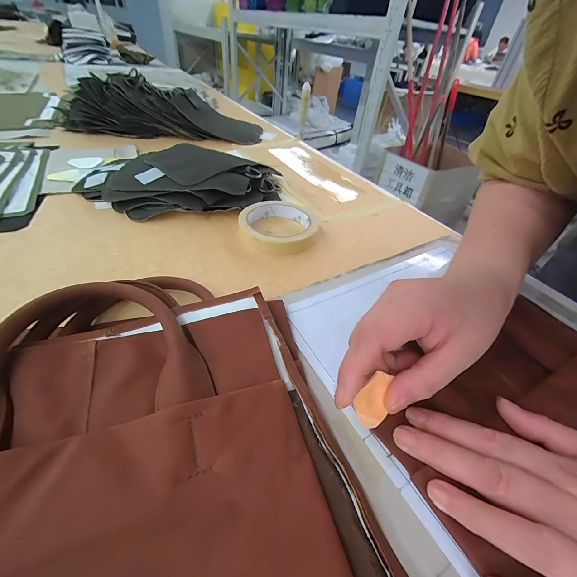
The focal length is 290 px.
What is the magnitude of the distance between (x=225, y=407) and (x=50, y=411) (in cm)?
9.8

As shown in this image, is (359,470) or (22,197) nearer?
(359,470)

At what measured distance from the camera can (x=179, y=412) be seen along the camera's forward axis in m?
0.166

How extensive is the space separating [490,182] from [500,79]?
192.1 centimetres

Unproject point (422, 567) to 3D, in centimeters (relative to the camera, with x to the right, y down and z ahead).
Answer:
(6.8, 14.2, 14.6)

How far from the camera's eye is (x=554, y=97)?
0.185 metres

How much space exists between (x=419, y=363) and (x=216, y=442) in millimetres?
132

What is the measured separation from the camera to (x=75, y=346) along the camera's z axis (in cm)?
19.4

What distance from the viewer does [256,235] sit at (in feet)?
1.068

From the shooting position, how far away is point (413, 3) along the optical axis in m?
1.394

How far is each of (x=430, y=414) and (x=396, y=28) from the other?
188.9cm

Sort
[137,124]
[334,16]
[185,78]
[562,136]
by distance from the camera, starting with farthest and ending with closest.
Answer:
1. [334,16]
2. [185,78]
3. [137,124]
4. [562,136]

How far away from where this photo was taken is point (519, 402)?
0.673 feet

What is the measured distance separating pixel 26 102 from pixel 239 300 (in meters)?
0.943

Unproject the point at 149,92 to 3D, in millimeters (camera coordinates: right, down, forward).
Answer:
(-285, -401, 587)

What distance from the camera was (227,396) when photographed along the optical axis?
179 mm

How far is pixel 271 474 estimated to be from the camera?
0.511 feet

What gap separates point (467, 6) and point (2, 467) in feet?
7.740

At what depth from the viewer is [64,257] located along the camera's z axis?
29.8 centimetres

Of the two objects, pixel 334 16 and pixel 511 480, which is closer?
pixel 511 480

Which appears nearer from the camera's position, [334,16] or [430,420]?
[430,420]

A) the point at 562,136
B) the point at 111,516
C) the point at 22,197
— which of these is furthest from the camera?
the point at 22,197

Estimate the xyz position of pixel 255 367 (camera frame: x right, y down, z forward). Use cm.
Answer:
(-2.3, 5.5, 19.9)
